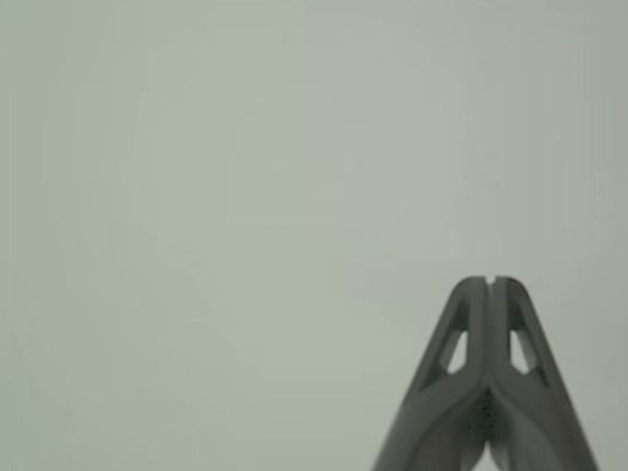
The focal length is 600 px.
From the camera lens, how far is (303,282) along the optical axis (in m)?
0.74

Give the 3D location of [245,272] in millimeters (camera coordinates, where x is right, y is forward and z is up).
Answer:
(-75, 745, -44)

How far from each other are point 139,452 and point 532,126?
70.9 cm

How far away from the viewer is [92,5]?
62.6cm

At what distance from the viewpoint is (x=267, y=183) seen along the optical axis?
0.68 m

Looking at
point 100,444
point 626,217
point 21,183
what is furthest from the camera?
point 100,444

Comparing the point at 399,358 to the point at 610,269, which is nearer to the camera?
the point at 610,269

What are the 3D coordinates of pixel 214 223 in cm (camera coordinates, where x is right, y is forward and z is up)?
(-10.5, 72.0, 1.2)

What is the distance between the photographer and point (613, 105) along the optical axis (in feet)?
1.82

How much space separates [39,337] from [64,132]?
0.28 meters

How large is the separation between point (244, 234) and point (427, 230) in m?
0.20

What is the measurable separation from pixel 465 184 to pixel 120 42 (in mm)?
355

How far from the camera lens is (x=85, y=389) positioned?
34.68 inches

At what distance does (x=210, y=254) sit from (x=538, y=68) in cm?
41.8

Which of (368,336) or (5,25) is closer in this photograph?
(5,25)

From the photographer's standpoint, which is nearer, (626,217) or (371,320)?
(626,217)

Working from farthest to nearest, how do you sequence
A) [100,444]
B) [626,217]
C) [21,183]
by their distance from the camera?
[100,444]
[21,183]
[626,217]

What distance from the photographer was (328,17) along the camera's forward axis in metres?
0.58

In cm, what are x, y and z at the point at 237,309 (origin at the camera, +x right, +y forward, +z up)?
(-8.8, 77.6, -8.9)

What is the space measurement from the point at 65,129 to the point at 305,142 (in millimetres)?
237

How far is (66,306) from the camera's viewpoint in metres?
0.81

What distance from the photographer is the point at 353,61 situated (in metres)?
0.60

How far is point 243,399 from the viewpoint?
852mm
